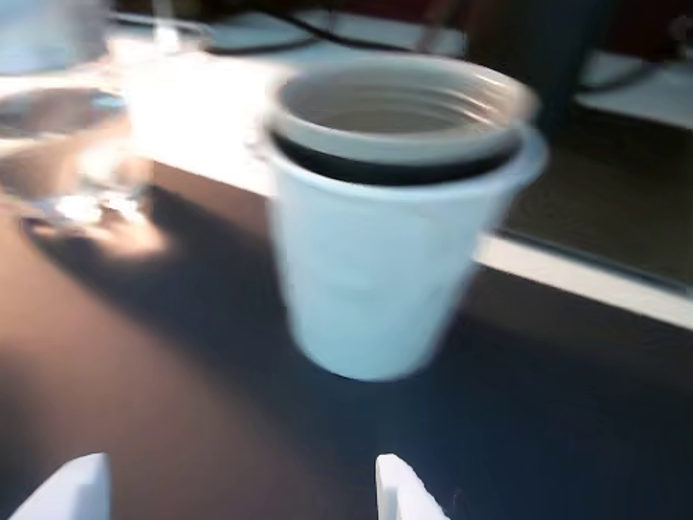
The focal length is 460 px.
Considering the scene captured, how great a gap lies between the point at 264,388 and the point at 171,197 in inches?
4.63

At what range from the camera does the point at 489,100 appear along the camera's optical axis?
129mm

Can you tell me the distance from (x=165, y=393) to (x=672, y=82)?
437 mm

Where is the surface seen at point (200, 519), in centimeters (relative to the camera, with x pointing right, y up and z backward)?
(-3.5, -6.3, -11.1)

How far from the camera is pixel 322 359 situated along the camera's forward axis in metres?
0.145

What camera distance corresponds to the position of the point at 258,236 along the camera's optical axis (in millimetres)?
197

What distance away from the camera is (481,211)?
0.106 meters

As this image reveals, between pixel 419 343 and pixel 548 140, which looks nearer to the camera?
pixel 419 343

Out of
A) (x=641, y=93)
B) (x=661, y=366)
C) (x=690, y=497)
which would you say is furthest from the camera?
(x=641, y=93)

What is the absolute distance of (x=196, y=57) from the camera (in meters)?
0.389

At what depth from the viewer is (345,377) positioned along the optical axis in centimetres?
14.4

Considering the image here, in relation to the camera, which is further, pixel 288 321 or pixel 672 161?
pixel 672 161

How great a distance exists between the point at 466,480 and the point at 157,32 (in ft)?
1.517

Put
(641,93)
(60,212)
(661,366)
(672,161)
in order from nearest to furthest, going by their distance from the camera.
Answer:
(661,366) < (60,212) < (672,161) < (641,93)

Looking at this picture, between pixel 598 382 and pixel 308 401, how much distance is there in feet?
0.298

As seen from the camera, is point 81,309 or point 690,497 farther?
point 81,309

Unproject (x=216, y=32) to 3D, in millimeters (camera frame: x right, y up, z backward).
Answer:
(-127, 224, -451)

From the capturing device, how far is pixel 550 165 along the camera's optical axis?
25.0 cm

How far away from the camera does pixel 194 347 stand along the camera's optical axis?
15.0 cm

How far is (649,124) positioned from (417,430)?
270mm

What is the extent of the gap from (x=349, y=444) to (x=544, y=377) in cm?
6.6

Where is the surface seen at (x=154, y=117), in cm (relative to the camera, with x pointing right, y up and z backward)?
(-12.3, 9.1, -29.3)

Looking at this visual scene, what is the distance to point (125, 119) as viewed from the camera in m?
0.189
